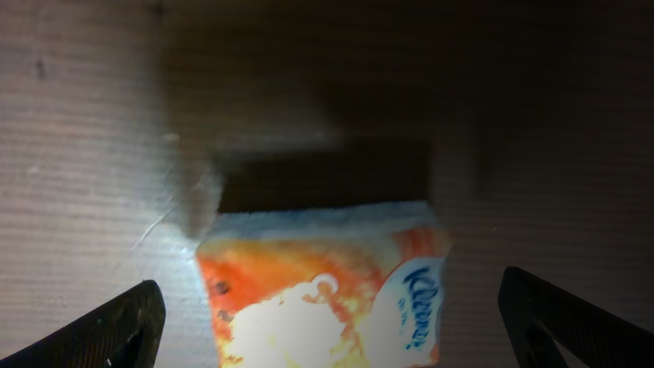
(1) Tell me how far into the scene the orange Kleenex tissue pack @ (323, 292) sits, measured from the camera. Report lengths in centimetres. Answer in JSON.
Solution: {"value_cm": 9.5}
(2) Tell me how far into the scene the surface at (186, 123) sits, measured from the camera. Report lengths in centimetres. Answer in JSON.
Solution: {"value_cm": 10.3}
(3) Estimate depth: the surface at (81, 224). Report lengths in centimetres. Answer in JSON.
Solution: {"value_cm": 11.3}
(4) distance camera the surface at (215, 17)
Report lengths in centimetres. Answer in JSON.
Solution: {"value_cm": 9.3}
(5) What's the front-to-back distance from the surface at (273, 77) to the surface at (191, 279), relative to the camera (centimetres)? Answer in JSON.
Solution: {"value_cm": 2.5}
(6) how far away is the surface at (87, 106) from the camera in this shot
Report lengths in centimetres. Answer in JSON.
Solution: {"value_cm": 9.9}
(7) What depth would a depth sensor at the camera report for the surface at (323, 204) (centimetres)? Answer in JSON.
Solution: {"value_cm": 11.6}
